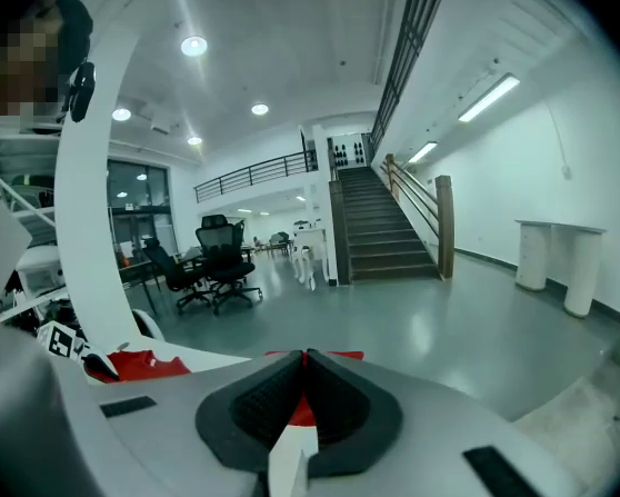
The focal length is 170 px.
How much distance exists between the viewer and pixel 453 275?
188.3 cm

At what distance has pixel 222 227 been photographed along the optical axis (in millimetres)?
2090

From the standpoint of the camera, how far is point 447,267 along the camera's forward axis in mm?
1829

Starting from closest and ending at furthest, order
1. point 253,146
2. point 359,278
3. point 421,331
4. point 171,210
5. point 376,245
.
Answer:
point 421,331, point 359,278, point 376,245, point 171,210, point 253,146

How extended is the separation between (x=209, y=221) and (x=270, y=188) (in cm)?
435.6

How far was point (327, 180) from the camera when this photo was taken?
2.04 meters

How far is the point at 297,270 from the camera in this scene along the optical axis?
2.67 m

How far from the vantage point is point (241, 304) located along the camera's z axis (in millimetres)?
1926

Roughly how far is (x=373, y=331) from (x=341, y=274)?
1001 millimetres

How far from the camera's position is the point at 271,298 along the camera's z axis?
2.01m

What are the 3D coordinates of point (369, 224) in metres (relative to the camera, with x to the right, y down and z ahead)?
(1.104, -0.467, 3.055)

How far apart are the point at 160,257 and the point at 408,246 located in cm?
353.9

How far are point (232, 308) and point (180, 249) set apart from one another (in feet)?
16.57

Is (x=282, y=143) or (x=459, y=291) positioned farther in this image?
(x=282, y=143)

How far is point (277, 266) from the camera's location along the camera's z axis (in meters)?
3.75

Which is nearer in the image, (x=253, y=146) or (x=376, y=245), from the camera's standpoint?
(x=376, y=245)

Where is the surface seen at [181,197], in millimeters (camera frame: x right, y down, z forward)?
(-4838, -2072, 5401)

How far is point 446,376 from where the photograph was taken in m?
0.62

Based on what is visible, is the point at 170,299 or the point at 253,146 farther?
the point at 253,146

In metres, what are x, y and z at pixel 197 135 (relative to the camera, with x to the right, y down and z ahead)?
(-4.073, -4.311, 4.968)

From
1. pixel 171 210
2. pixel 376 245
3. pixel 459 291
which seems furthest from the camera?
pixel 171 210

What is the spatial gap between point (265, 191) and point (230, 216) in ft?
5.87

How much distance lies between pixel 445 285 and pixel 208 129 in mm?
7764
